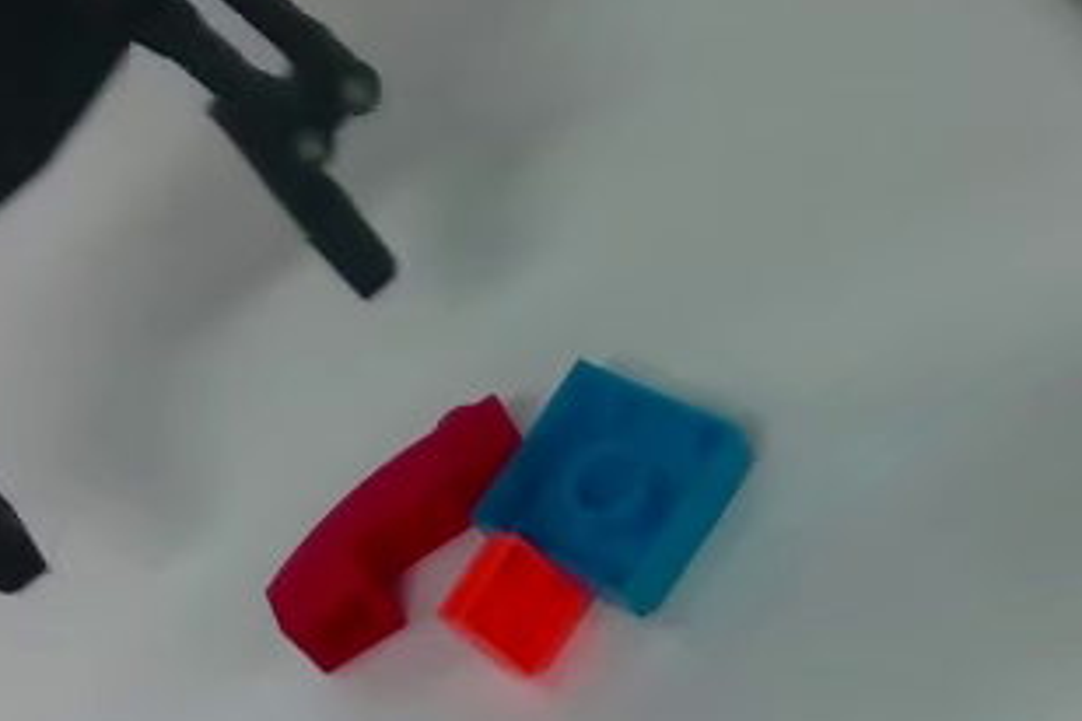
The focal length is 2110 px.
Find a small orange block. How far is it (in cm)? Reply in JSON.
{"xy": [519, 603], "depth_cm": 32.2}
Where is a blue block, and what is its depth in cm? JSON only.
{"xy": [621, 481], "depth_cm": 32.7}
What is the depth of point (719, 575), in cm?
32.3
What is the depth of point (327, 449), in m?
0.36
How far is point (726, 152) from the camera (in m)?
0.36
